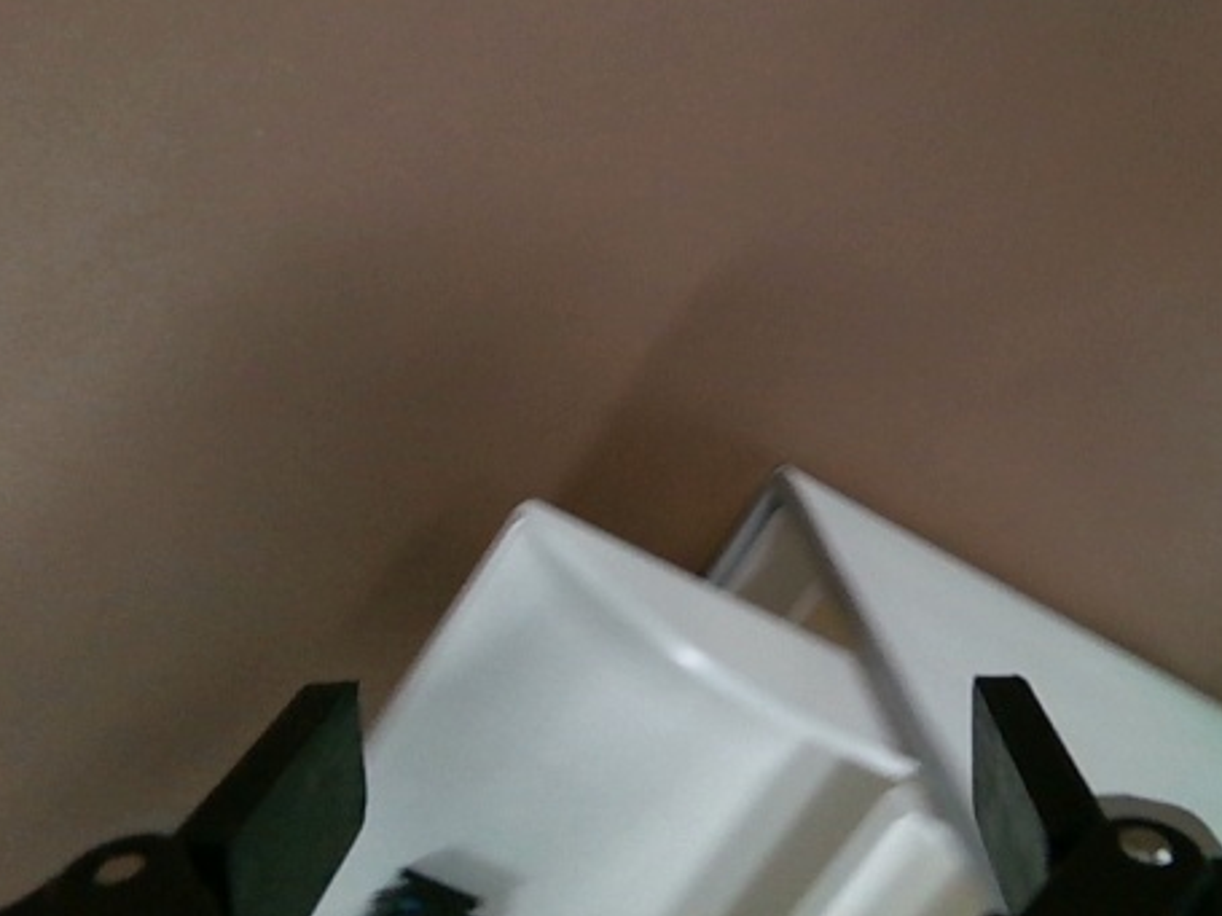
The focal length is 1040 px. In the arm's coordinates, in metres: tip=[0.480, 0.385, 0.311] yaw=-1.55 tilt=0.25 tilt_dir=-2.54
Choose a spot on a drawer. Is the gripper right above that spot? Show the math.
Drawer: at (648, 702)
Where the gripper would land: (601, 229)
Gap right in the image ≈ 0.004 m
Gap up in the image ≈ -0.130 m
Image right, in the arm's axes = (cos(yaw), sin(yaw)) = (cos(-1.55), sin(-1.55)) = (0.021, -1.000)
Image up, in the arm's axes = (-sin(yaw), cos(yaw)) = (1.000, 0.021)
Move = gap right × image right + gap up × image up = 0.004 × (0.021, -1.000) + (-0.130) × (1.000, 0.021) = (-0.130, -0.007) m
New position = tip + move = (0.480, 0.385) + (-0.130, -0.007) = (0.350, 0.378) m
Length of the move = √((-0.130)² + (-0.007)²) = 0.130 m
Lined up (within 0.02 m)? 0.130 ≥ 0.02, so no
